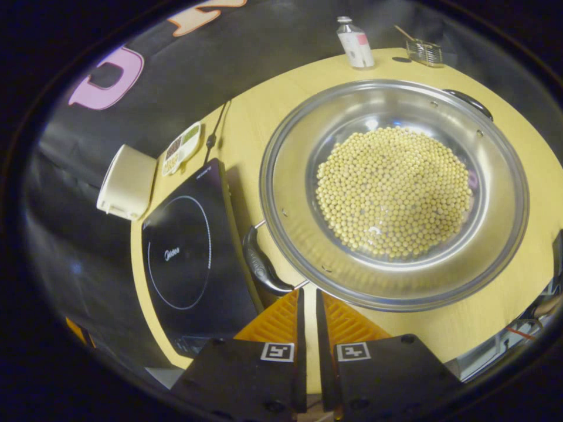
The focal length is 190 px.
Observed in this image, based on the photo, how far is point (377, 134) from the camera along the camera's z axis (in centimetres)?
21.6

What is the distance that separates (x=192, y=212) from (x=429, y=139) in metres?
0.362

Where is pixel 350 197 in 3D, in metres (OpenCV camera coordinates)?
(0.083, -0.019, 0.215)

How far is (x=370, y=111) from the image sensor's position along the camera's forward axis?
20.9cm

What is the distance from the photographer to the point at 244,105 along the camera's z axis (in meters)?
0.411

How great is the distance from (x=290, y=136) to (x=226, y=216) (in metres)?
0.137

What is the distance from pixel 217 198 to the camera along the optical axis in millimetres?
247

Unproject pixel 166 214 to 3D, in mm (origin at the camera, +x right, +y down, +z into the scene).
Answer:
(-214, 6, 300)

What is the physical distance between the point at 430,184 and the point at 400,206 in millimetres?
55

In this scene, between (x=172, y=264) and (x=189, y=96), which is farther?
(x=189, y=96)

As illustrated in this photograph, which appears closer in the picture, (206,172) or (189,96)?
(206,172)

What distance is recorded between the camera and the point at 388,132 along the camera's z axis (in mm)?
209

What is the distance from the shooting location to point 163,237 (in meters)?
0.285

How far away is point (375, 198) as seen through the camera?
20.1cm

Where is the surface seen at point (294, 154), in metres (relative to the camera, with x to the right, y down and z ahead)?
(0.014, -0.081, 0.226)

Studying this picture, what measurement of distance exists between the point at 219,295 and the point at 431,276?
243mm

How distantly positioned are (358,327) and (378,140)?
246mm

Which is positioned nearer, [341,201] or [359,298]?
[359,298]

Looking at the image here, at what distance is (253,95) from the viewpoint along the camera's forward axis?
417mm

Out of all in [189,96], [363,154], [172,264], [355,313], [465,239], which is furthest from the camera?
[189,96]

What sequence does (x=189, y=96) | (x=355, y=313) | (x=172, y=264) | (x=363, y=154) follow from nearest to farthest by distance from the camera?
(x=355, y=313), (x=363, y=154), (x=172, y=264), (x=189, y=96)

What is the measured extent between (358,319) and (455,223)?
177 mm

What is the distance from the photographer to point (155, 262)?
0.918 ft
